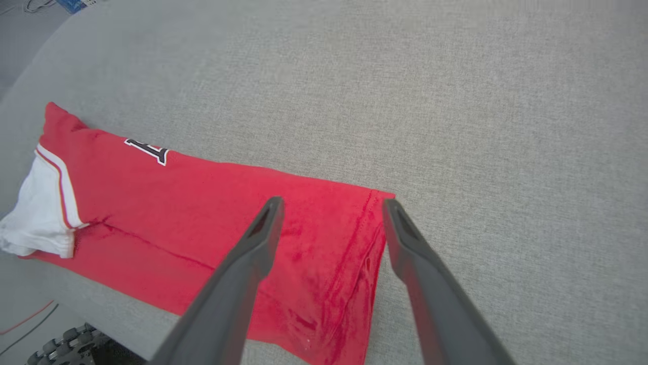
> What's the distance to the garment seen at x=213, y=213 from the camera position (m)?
0.215 m
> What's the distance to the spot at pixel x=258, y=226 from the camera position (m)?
0.091 m
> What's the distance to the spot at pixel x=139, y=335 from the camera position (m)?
0.211 m
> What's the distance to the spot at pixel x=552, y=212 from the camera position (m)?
0.170 m
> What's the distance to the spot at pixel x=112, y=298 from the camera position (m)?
0.227 m
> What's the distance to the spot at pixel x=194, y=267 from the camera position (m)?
0.208 m
